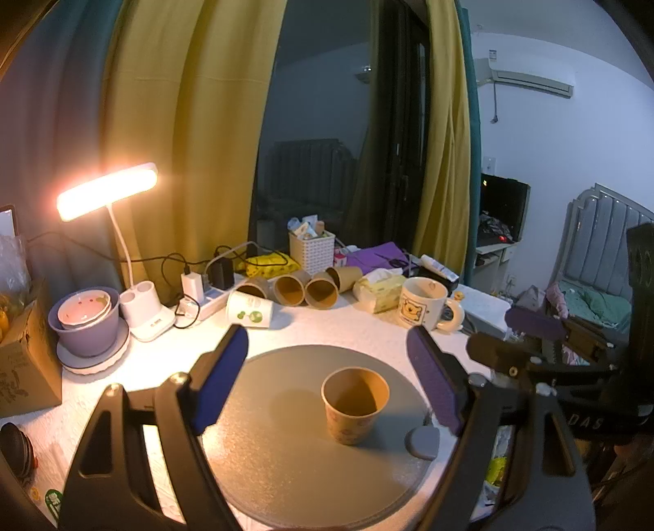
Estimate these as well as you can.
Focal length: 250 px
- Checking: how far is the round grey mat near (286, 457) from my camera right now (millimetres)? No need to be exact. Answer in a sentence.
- I'd say 226 millimeters.
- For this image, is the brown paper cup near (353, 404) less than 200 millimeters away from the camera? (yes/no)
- no
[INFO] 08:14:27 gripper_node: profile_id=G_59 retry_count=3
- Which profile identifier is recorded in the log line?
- G_59
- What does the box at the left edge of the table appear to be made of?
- Cardboard
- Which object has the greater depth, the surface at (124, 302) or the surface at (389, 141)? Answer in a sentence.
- The farther one is the surface at (389, 141).
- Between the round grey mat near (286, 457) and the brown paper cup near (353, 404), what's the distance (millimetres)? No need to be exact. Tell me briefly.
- Around 112 millimeters, point to point.
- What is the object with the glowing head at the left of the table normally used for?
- Providing light
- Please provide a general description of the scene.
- The photograph shows a white table in a room with yellow curtains, with dark gripper jaws extending into the foreground. Various household items, including cups, bowls and a lit lamp, are arranged on the table around a circular mat. A bed and a wall-mounted air conditioner are visible in the background on the right.
